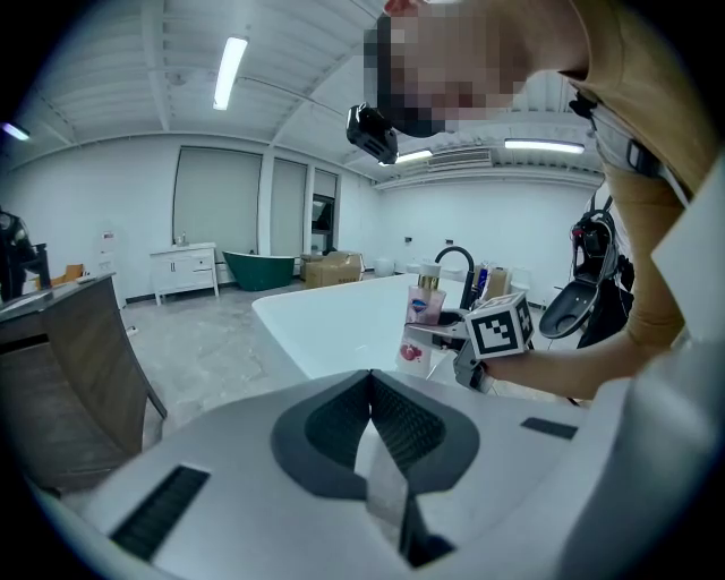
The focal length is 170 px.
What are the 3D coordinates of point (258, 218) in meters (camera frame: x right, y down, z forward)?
(-2.042, -1.337, 2.804)

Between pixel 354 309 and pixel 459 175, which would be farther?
pixel 459 175

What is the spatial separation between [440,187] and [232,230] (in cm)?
456.2

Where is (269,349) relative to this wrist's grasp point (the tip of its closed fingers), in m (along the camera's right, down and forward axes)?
(-0.361, 0.170, 0.442)

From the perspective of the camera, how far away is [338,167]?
11.939 ft

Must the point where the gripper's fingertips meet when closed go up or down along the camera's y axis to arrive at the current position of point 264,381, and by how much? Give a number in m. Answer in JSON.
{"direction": "down", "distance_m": 0.569}

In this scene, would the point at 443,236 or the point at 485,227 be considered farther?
the point at 443,236

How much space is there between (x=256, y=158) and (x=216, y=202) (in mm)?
1145

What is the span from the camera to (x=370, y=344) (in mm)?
512

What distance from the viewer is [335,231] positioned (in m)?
4.139

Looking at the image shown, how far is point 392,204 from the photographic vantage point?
4.520 m

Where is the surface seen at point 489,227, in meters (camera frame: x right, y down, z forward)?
(2.622, -1.295, 3.038)

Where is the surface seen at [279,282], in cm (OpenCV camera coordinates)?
(-156.7, -9.9, 288.0)

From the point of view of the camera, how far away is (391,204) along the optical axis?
453.4 cm

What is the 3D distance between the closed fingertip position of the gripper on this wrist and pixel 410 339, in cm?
20.4

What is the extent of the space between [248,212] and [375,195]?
3.421 metres

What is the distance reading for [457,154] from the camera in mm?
2456

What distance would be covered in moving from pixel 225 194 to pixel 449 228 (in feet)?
15.272

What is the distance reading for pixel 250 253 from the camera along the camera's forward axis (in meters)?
2.933

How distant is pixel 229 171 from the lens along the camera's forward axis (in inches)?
87.86

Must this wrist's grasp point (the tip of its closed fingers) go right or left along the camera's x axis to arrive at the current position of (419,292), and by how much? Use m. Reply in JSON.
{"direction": "right", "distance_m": 0.090}

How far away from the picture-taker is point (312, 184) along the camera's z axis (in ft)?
10.895

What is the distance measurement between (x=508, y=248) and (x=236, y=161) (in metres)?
5.547

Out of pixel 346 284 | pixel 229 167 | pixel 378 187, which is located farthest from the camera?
pixel 378 187

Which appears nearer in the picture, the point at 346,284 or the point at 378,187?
the point at 346,284

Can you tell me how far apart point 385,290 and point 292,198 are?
10.899 feet

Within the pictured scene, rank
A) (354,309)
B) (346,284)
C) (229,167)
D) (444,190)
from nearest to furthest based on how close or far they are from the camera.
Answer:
(354,309), (346,284), (229,167), (444,190)
